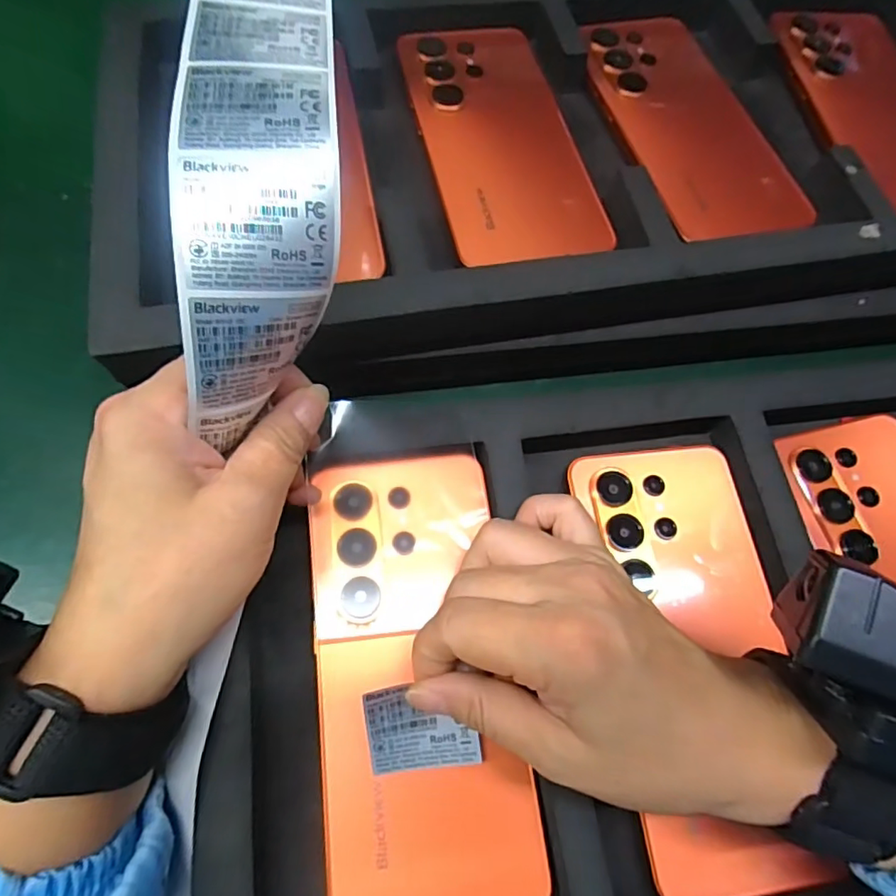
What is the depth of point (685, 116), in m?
0.29
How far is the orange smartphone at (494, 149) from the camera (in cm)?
28.1
